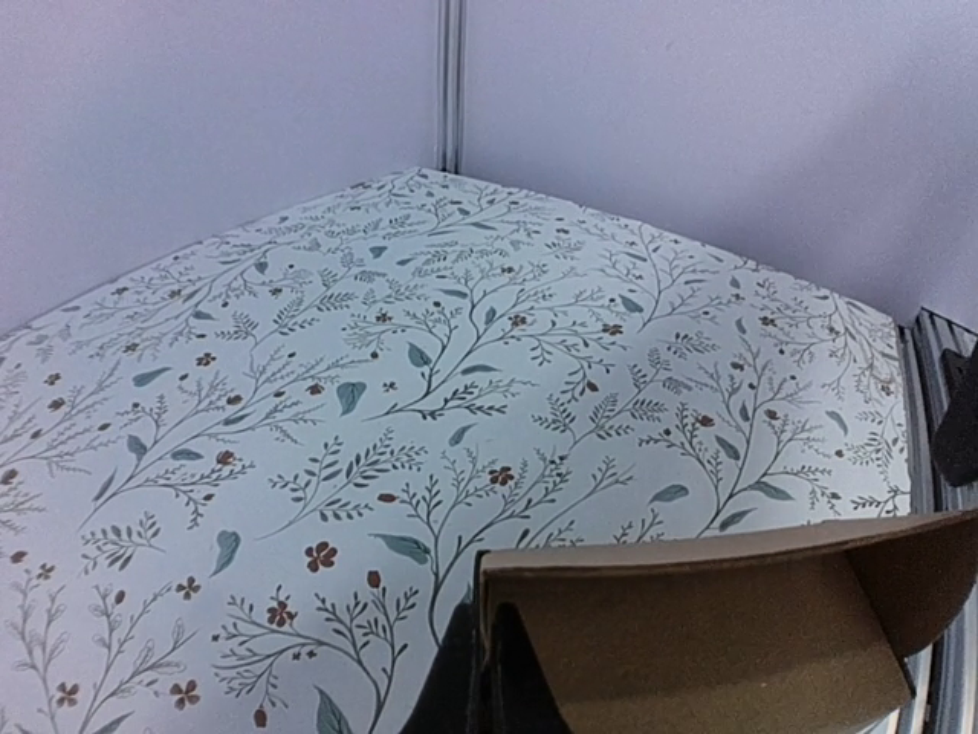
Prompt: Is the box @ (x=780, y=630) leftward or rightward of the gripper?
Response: Right.

